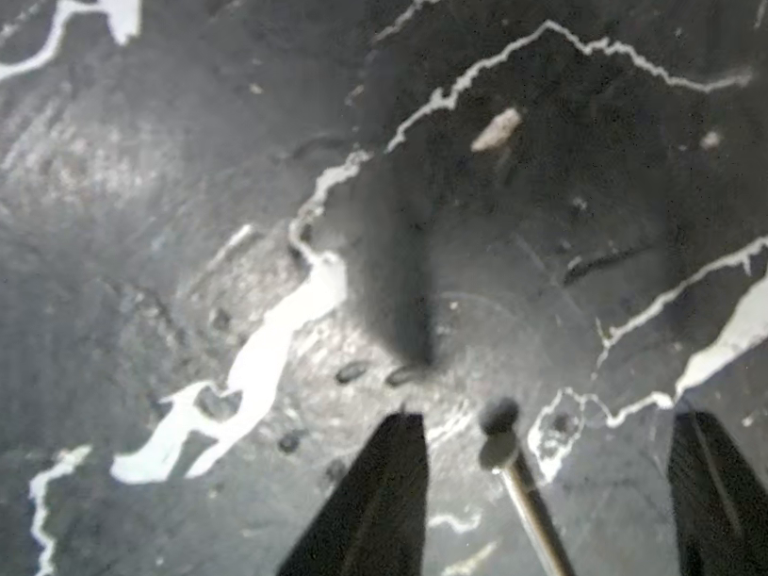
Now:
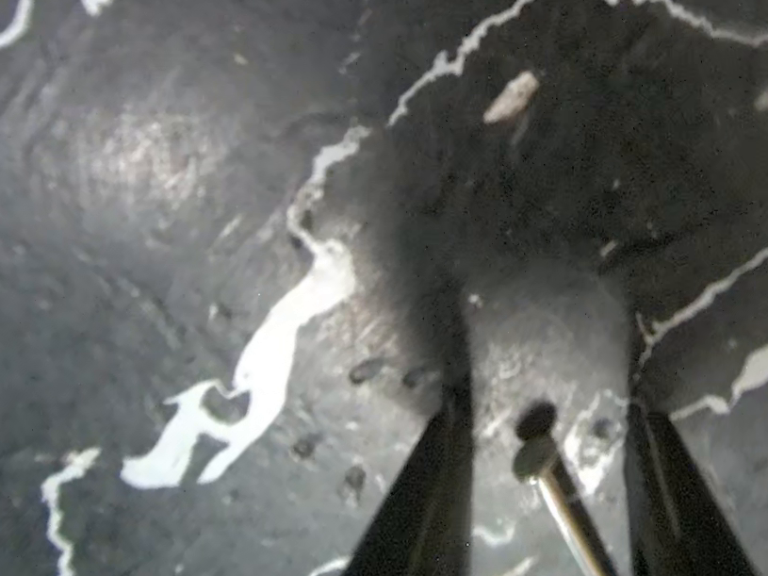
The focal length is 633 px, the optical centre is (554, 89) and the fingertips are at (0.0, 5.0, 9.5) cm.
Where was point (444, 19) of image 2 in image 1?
[441, 60]
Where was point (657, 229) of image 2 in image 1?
[617, 246]
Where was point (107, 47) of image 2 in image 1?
[132, 74]
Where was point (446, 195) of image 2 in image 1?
[435, 214]
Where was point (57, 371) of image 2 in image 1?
[56, 373]
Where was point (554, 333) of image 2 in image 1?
[524, 337]
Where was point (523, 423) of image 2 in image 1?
[491, 418]
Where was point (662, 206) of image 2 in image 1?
[622, 227]
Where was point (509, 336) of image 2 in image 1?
[483, 339]
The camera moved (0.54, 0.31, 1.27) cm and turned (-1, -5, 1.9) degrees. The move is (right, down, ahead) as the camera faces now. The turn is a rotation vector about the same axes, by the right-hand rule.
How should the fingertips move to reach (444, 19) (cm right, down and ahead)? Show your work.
Same point in image 1: (441, 60)
Lens distortion: small
Corrected for the turn = (441, 60) rotated by (1, 5, -1.9) degrees = (496, 52)
Parallax in x = 496 − 444 = 52 px
Pixels from centre = 496 − 554 = -58 px
Depth = (focal length × move right − pixels from centre × move ahead) ÷ parallax = (633 × 0.54 − (-58) × 1.27) ÷ 52 = (341.82 − (-73.66)) ÷ 52 = 415.48 ÷ 52 = 8.0 cm
Right of the camera = (x − centre x) × depth ÷ focal length = (444 − 554) × 8.0 ÷ 633 = -1.4 cm
Down from the camera = (y − centre y) × depth ÷ focal length = (19 − 89) × 8.0 ÷ 633 = -0.9 cm
Offset = (right, down, depth) − fingertips = (-1.4, -0.9, 8.0) − (0.0, 5.0, 9.5) = (-1.4, -5.9, -1.5) cm
Between the fingers? no
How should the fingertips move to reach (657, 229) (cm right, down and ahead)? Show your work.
Same point in image 1: (617, 246)
Lens distortion: small
Corrected for the turn = (617, 246) rotated by (1, 5, -1.9) degrees = (678, 233)
Parallax in x = 678 − 657 = 21 px
Pixels from centre = 678 − 554 = 124 px
Depth = (focal length × move right − pixels from centre × move ahead) ÷ parallax = (633 × 0.54 − 124 × 1.27) ÷ 21 = (341.82 − 157.48) ÷ 21 = 184.34 ÷ 21 = 8.8 cm
Right of the camera ≈ 1.4 cm
Down from the camera ≈ 1.8 cm
Offset = (right, down, depth) − fingertips = (1.4, 1.8, 8.8) − (0.0, 5.0, 9.5) = (1.4, -3.2, -0.7) cm
Between the fingers? no
